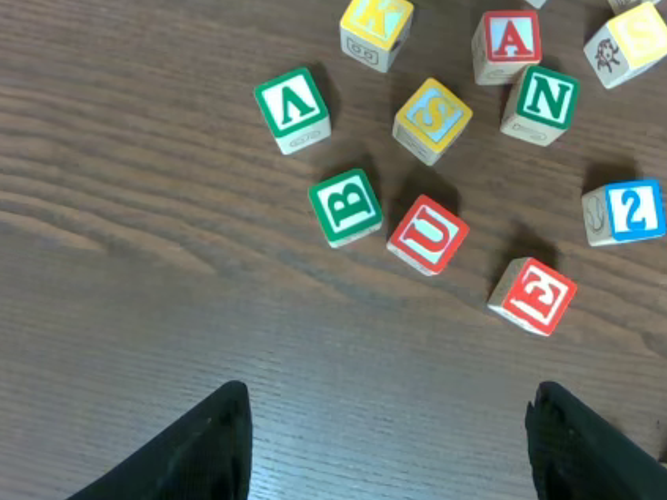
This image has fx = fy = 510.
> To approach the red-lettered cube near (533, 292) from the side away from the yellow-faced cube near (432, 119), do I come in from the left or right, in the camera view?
right
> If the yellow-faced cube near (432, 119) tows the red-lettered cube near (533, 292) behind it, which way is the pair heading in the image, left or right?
left
